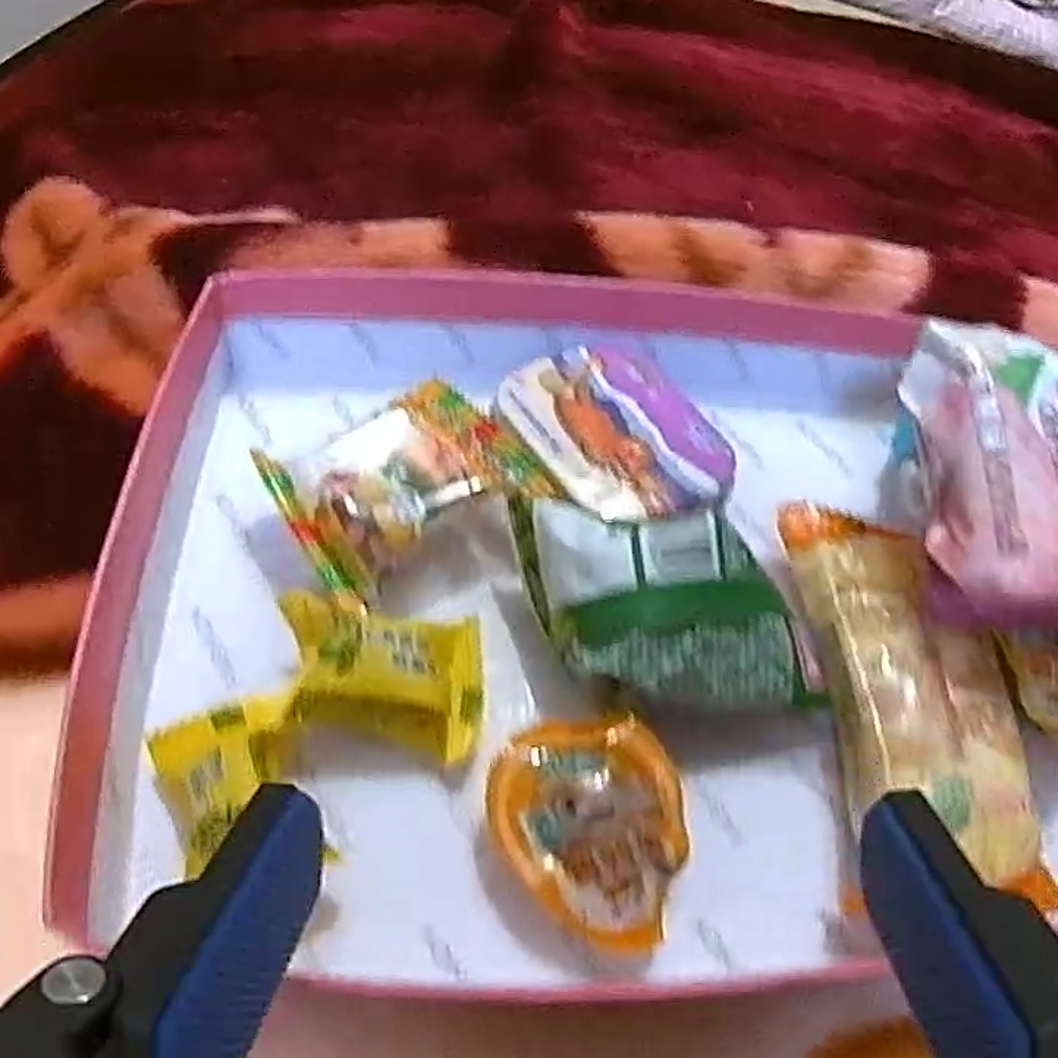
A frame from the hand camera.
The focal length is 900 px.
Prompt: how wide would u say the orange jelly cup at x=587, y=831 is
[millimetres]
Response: 37mm wide.

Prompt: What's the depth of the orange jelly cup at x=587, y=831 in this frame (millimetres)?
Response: 160mm, roughly.

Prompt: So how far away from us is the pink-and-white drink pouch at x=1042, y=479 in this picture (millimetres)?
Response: Around 182mm.

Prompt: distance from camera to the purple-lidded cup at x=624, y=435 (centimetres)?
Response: 22.0cm from the camera.

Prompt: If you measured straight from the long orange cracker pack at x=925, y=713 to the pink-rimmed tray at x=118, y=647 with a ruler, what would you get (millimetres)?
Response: Best guess: 166mm.

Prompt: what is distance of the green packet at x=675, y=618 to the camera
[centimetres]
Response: The camera is 17.2cm from the green packet at x=675, y=618.

